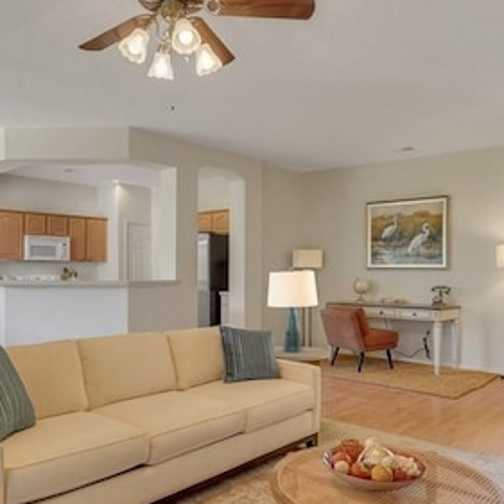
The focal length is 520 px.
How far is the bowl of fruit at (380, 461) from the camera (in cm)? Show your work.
Edge pixels: (324, 464), (424, 464)
Physical span ≈ 37.9 cm
Apparent span = 424 - 324 = 100 px
Depth = focal length * physical span / apparent span = 520 * 37.9 / 100 = 197.1 cm
